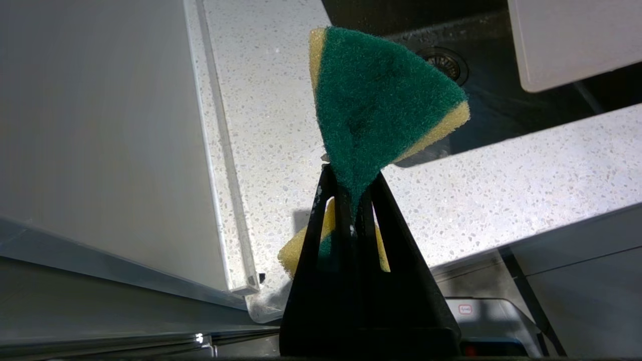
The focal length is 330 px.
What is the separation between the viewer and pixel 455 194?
0.317m

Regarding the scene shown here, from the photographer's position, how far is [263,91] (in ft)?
1.262

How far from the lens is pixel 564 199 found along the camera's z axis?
1.024 feet

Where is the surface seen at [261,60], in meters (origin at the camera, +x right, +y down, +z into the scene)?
(-0.075, -0.156, 0.405)

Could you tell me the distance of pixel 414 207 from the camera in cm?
31.3

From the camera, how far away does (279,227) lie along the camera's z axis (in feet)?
1.025

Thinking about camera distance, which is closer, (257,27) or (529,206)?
(529,206)

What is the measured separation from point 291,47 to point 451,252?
12.09 inches

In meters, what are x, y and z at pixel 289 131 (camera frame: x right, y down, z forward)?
(-0.036, -0.060, 0.360)

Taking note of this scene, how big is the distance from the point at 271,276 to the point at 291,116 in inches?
6.98

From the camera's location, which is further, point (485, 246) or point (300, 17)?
point (300, 17)

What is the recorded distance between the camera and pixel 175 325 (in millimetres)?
216

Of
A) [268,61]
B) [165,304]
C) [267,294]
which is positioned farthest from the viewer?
[268,61]

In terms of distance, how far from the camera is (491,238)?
299 millimetres

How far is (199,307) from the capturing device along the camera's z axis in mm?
247

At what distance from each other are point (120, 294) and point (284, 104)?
0.265m

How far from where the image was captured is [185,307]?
0.229 meters

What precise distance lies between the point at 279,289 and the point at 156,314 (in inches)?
4.44

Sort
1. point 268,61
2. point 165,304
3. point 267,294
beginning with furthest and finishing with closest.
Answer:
point 268,61
point 267,294
point 165,304

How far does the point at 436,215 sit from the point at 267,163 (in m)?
0.177

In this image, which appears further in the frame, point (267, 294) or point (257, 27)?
point (257, 27)

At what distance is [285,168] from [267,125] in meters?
0.059

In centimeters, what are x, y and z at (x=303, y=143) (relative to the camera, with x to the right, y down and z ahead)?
(-2.0, -4.5, 35.3)
